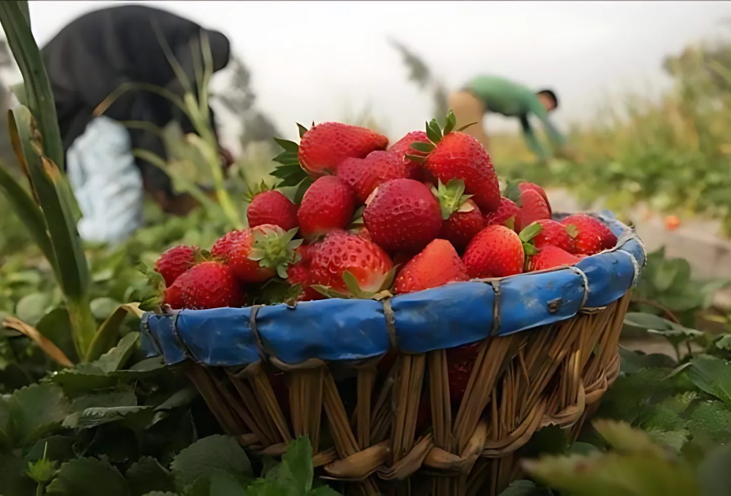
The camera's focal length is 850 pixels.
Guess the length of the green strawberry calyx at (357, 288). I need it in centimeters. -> 3.7 cm
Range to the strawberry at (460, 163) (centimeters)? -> 44.5 cm
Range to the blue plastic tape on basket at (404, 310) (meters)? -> 0.377 m
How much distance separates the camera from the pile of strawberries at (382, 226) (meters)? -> 0.433 m
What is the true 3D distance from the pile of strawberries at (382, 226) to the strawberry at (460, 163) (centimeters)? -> 5.4 cm
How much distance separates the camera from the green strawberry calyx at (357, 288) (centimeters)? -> 40.7 cm
